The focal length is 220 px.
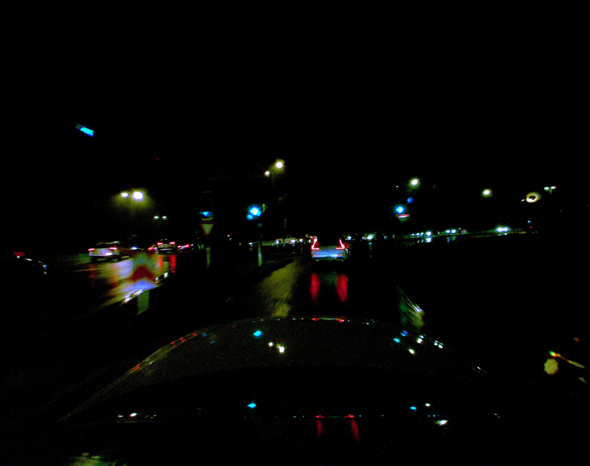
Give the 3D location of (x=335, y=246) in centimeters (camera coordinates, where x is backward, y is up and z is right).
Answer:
(-1004, -64, 165)

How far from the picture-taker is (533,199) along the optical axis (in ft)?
67.1

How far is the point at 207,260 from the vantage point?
49.0 feet

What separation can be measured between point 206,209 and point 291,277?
2708cm

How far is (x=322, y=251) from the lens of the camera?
10.2 metres

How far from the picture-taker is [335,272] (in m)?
8.75

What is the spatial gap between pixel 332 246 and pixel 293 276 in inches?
110

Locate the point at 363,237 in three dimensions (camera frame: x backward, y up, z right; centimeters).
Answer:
(-3673, -97, 1068)

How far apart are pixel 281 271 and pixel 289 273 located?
517 mm

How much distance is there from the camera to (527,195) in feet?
68.7

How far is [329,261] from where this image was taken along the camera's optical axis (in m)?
10.1

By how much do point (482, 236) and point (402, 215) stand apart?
641 inches

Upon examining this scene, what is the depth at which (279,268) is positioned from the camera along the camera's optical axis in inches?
388

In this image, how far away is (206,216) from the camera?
31.4 m

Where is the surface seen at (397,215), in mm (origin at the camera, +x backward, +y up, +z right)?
(-12177, 868, 5432)

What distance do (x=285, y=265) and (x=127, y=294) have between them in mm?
6242

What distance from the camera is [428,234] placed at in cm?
4535
